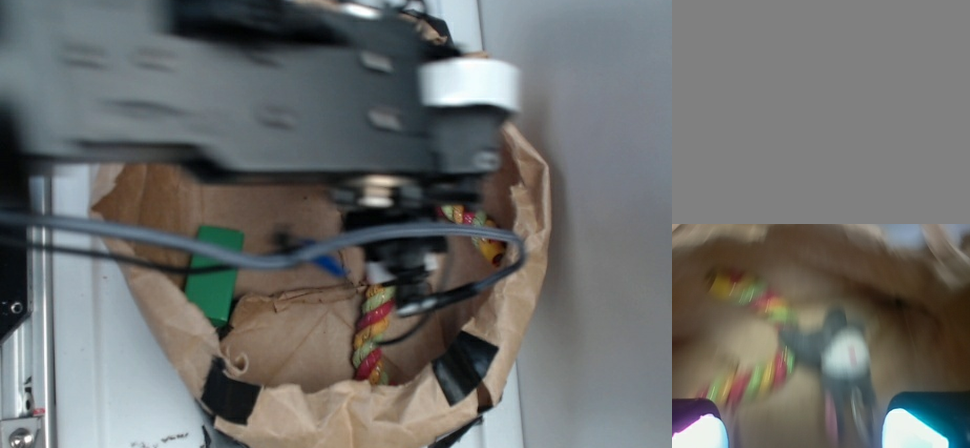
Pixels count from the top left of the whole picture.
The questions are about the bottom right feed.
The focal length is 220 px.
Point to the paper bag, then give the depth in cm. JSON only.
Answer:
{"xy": [762, 254], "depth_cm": 12.4}

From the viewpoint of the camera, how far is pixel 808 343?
169mm

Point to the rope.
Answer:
(755,373)

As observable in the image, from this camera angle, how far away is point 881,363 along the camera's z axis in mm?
177

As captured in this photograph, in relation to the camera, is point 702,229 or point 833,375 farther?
point 833,375

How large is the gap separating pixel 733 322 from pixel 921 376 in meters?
0.154

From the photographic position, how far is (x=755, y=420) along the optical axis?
0.157 m

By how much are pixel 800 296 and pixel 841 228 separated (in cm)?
6.8

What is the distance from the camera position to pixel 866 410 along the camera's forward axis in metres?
0.171

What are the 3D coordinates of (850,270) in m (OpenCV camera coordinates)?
(0.020, -0.044, 0.151)

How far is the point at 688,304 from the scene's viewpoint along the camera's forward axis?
5.29 inches

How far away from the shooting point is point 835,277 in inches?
6.37

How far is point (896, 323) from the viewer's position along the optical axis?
18.2cm

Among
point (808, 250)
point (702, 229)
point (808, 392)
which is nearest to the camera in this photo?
point (702, 229)

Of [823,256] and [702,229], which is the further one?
[823,256]

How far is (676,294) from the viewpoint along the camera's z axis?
120 mm

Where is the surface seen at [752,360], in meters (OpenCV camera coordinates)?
(-0.051, 0.019, 0.161)

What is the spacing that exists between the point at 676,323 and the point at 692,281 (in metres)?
0.045

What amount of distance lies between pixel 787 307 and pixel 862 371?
0.252 feet
